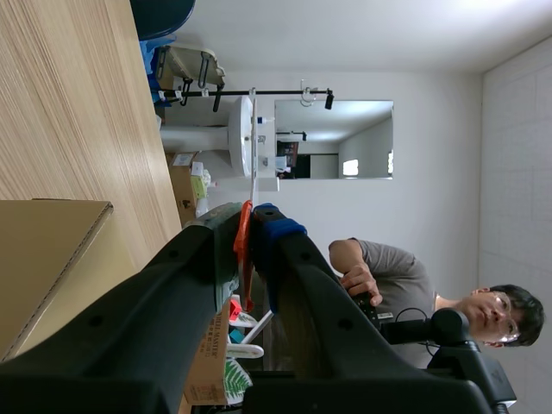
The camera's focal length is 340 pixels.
Query: Depth of the point at [371, 82] from the viewer in feet?
Result: about 7.8 feet
Query: Distance of the point at [423, 185] from the lens in feet?
Result: about 8.0 feet
Query: Based on this photo, what's the distance between the point at [426, 65] and the point at [423, 185] in feet?
Result: about 2.7 feet
Query: farther from camera: the point at [143, 78] than the point at [120, 52]?
Result: yes
Query: Looking at this photo, what's the depth of the point at [204, 210] in feet?
Result: about 7.3 feet
Query: How far back from the lens is the point at [335, 228] in feet?
Result: about 8.2 feet
Query: How far is the point at [371, 82] to the point at [120, 52] in feet?
Result: about 7.4 feet
